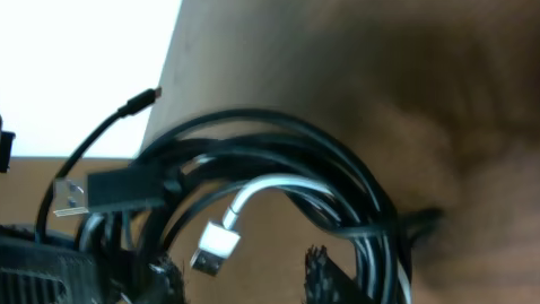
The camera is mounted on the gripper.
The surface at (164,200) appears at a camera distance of 13.0 centimeters.
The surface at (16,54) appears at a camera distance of 64.5 centimeters.
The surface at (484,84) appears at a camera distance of 15.5 centimeters.
